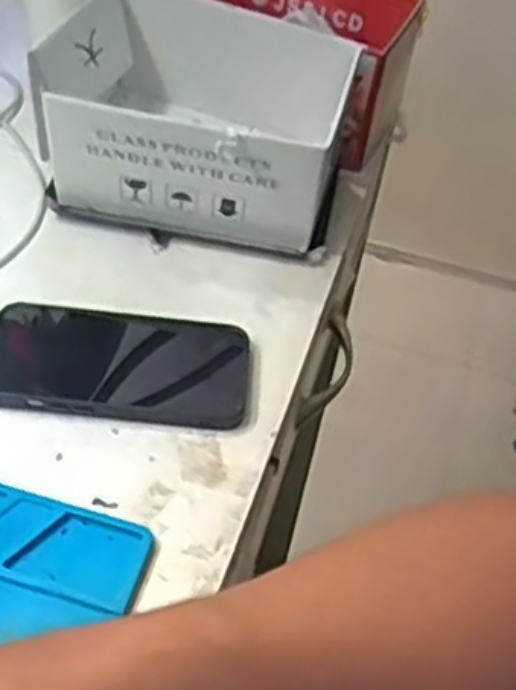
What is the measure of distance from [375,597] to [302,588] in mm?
27

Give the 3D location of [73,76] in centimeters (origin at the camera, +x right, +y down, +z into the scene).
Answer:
(-12.0, -17.4, 62.6)

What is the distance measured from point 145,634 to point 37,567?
6.32 inches

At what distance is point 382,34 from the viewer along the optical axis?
29.88 inches

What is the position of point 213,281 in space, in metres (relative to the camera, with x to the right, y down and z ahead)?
(-0.029, -0.041, 0.620)

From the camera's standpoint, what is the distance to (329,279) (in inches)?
24.87

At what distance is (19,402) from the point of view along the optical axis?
0.526m

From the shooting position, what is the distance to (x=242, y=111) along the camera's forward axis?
2.304ft

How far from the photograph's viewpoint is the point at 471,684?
0.351 metres

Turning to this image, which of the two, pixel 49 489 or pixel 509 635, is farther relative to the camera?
pixel 49 489

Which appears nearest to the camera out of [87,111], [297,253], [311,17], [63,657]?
[63,657]

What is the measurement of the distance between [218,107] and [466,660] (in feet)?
1.551

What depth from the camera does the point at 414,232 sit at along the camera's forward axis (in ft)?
5.874

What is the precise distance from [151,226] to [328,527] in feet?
3.038

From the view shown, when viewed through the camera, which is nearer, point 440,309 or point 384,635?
point 384,635

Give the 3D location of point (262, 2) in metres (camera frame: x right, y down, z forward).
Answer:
(0.003, -0.272, 0.779)

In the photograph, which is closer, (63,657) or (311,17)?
(63,657)

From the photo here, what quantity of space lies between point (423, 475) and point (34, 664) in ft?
4.277

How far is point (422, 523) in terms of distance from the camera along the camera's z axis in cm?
37.3

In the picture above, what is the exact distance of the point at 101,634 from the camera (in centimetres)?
30.8

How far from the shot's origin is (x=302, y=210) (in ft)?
2.013

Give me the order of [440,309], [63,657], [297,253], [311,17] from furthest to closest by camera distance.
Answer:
[440,309], [311,17], [297,253], [63,657]

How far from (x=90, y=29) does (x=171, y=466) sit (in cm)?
30.7
